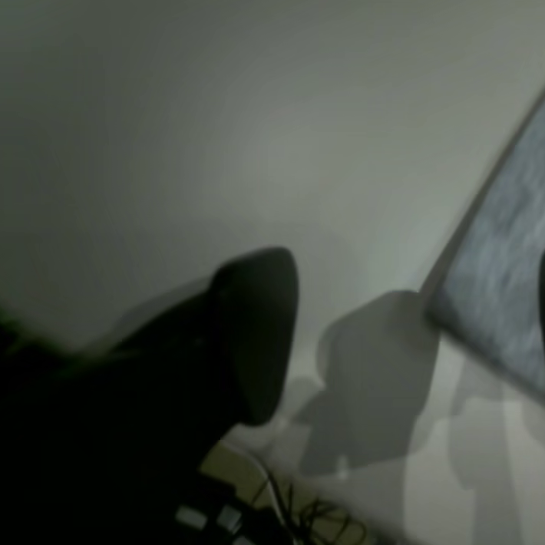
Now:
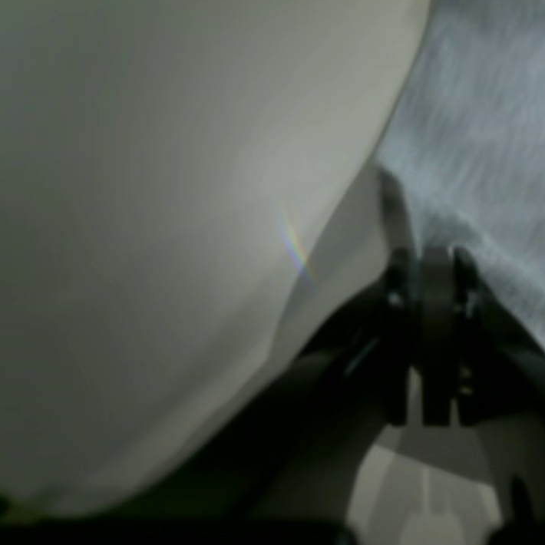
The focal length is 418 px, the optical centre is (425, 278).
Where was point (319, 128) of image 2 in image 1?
[485, 50]
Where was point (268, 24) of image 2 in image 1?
out of view
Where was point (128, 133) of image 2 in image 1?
out of view
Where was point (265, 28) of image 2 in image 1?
out of view
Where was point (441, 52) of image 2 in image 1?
out of view
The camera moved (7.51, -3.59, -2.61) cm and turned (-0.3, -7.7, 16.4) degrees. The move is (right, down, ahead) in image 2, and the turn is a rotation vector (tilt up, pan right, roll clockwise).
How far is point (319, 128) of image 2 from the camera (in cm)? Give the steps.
Same point in image 1: (485, 50)
Lens distortion: small
With the camera's turn undone = (485, 50) rotated by (0.3, 7.7, -16.4) degrees = (474, 27)
Parallax in x = 474 − 319 = 155 px
Pixels from centre = 474 − 425 = 49 px
Depth = (focal length × move right − pixels from centre × move ahead) ÷ parallax = (418 × 7.51 − 49 × (-2.61)) ÷ 155 = (3139.18 − (-127.89)) ÷ 155 = 3267.07 ÷ 155 = 21.1 cm
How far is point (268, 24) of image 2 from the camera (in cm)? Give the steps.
Same point in image 1: out of view, so can't triangulate
Estimated depth ≈ 22.3 cm
